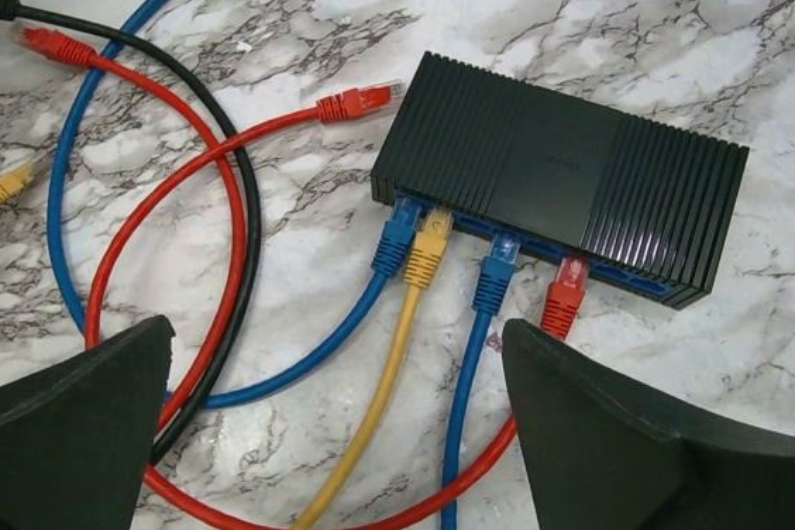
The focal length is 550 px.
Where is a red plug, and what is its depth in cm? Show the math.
Position in the image: (564, 298)
Edge pixels: (548, 291), (581, 302)
Span in the image = sqrt((581 - 548)^2 + (302 - 291)^2) = 35 px
Physical span: about 1.3 cm
Depth = focal length * physical span / span in the image = 550 * 1.3 / 35 = 20.4 cm
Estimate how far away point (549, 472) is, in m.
0.114
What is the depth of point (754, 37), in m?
0.263
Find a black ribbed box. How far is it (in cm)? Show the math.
Position in the image: (630, 192)
Edge pixels: (393, 128), (725, 232)
Span in the image = sqrt((725 - 393)^2 + (232 - 128)^2) = 348 px
Physical span: about 13.7 cm
Depth = focal length * physical span / span in the image = 550 * 13.7 / 348 = 21.7 cm
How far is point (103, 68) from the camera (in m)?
0.284
